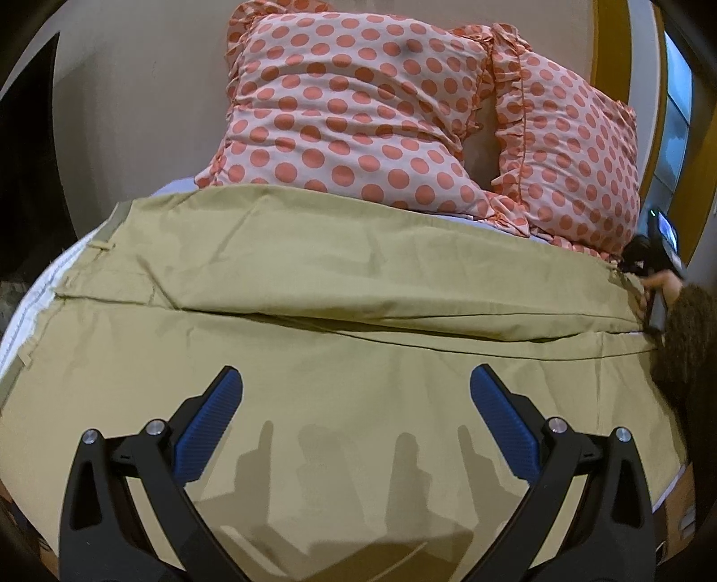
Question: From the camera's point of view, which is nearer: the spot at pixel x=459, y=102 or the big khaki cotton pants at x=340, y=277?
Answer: the big khaki cotton pants at x=340, y=277

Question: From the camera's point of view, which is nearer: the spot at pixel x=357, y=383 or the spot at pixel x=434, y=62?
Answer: the spot at pixel x=357, y=383

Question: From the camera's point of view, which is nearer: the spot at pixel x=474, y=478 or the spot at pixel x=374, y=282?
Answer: the spot at pixel x=474, y=478

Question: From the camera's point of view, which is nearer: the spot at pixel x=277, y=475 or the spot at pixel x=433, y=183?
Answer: the spot at pixel x=277, y=475

